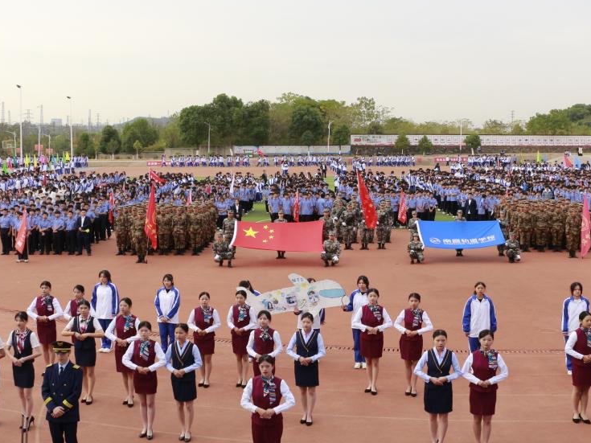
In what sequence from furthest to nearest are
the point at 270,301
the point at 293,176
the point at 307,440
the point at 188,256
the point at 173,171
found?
the point at 173,171 > the point at 293,176 > the point at 188,256 > the point at 270,301 > the point at 307,440

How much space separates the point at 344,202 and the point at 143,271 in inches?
343

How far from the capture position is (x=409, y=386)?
969 cm

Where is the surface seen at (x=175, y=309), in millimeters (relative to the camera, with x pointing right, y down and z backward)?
(-1688, 1243, -10408)

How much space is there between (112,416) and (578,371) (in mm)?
5587

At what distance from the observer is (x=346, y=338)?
1254cm

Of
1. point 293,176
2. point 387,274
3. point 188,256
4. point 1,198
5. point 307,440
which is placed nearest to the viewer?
point 307,440

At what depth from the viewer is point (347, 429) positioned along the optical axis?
8534mm

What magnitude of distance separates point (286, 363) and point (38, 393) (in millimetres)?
3545

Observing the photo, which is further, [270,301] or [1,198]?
[1,198]

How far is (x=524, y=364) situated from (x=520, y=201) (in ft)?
42.8

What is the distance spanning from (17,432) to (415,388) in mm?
4949

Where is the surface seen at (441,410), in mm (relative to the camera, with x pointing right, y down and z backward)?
(1510, 1954, -7646)

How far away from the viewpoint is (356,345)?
1098 cm

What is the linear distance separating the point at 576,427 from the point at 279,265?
11.4 meters

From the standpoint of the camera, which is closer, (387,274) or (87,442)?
(87,442)

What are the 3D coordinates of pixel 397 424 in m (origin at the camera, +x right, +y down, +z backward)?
(1.20, 2.37, -8.65)

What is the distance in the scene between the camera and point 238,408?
928 cm

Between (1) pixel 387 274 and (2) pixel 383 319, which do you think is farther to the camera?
(1) pixel 387 274

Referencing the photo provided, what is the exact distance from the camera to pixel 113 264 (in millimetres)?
19755

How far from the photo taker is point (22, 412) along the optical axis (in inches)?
362

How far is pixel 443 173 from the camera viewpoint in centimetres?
4099

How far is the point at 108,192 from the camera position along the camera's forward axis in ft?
86.2
